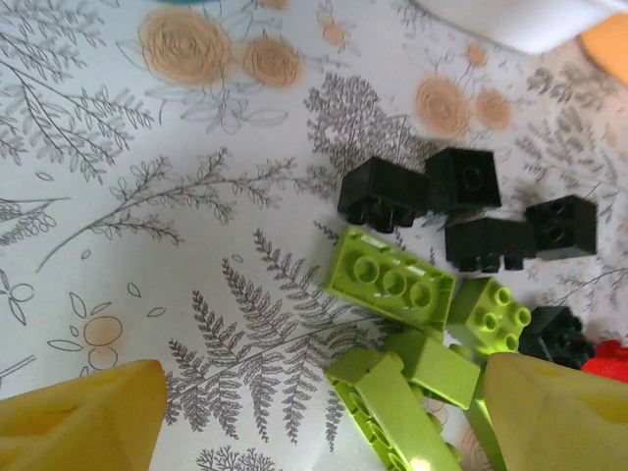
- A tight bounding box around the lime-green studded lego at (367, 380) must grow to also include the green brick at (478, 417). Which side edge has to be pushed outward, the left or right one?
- right
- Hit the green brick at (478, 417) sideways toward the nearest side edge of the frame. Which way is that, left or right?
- right
